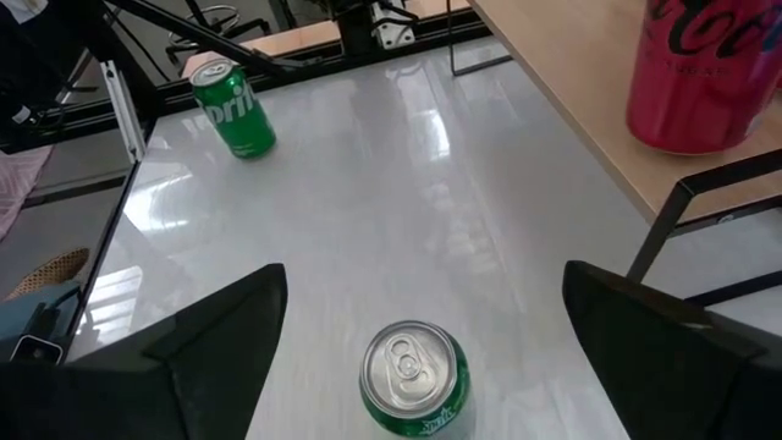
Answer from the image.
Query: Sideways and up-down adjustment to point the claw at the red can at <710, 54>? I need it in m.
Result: 0.144 m to the right; 0.064 m up
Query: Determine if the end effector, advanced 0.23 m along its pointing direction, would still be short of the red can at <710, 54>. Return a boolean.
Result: false
